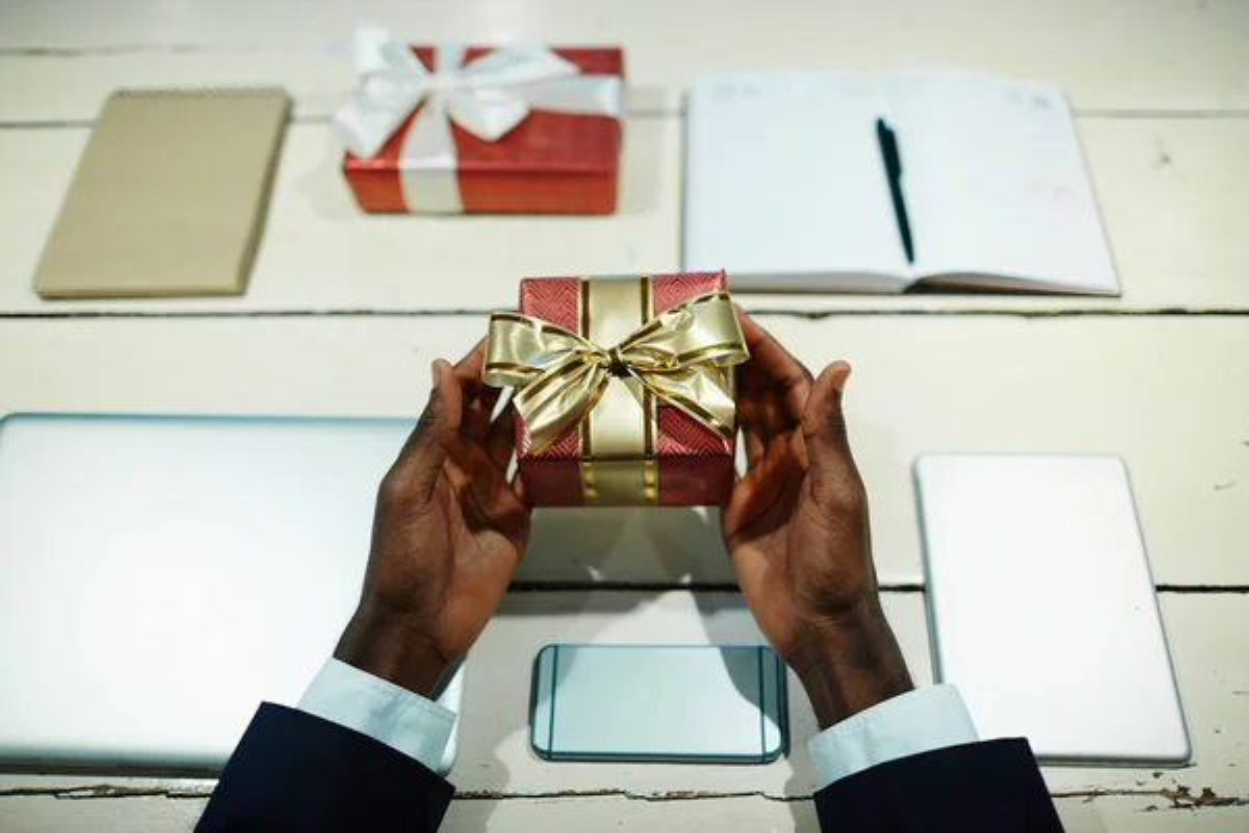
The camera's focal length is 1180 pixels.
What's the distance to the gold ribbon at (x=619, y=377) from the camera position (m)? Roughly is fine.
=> About 0.63 m.
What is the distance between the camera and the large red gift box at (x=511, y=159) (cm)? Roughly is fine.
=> It's 79 cm away.
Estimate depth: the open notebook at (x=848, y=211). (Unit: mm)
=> The camera is 791 mm from the open notebook at (x=848, y=211).
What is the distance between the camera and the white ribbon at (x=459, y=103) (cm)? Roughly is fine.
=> About 79 cm.
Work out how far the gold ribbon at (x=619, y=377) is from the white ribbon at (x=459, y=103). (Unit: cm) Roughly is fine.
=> roughly 27 cm
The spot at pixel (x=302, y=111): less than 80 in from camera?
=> yes
